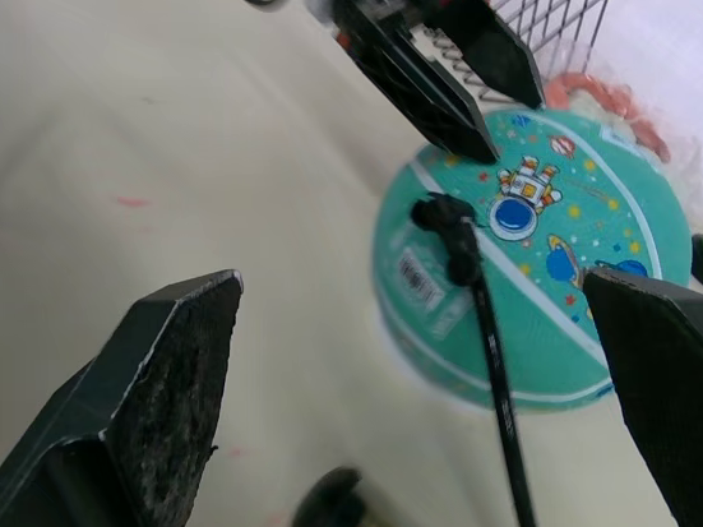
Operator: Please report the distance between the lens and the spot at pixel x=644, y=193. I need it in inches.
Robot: About 9.7 inches.
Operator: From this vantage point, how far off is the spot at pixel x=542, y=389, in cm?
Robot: About 24.4 centimeters.
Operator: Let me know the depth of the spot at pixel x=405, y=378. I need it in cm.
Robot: About 30.3 centimeters.
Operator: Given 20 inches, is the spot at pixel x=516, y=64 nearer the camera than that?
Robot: Yes.
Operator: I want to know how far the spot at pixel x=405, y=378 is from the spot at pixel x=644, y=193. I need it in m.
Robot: About 0.166 meters.
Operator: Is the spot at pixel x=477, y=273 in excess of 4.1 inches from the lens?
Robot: Yes.
